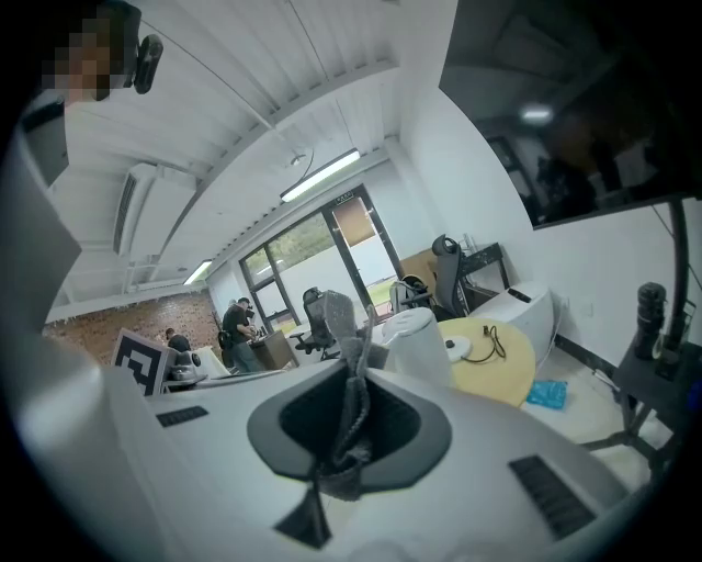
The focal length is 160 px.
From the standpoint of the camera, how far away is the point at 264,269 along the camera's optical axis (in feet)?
11.676

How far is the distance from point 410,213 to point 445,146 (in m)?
1.362

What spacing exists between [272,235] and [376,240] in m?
2.258

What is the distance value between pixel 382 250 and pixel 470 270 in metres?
1.854

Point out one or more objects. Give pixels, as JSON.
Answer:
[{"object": "cloth", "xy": [341, 316]}]

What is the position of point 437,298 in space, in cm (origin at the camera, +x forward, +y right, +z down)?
(149.1, 81.4, 20.2)

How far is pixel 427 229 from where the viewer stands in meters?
2.405

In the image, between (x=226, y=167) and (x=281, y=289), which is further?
(x=281, y=289)

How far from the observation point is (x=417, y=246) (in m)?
2.571

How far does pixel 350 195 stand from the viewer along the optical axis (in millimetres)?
2905

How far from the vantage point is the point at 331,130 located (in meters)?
1.651

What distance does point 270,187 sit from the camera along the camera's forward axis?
7.345 feet

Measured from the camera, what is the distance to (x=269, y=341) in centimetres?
231.8

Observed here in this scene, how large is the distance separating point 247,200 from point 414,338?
9.775 ft

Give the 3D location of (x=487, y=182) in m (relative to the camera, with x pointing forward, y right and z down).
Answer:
(0.950, 1.031, -0.727)

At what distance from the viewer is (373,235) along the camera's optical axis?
2.967 m

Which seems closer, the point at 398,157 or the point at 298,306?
the point at 398,157
